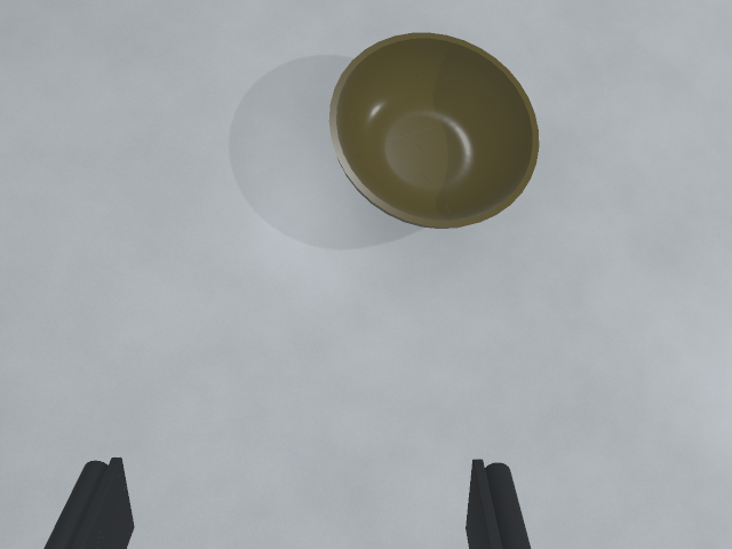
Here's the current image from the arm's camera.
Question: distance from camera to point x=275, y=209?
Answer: 12.6 inches

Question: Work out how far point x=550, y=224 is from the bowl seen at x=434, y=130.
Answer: 2.8 inches

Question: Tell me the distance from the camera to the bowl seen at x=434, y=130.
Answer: 13.4 inches

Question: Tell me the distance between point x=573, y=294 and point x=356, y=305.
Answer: 4.0 inches

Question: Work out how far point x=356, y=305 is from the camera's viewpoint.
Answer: 12.4 inches

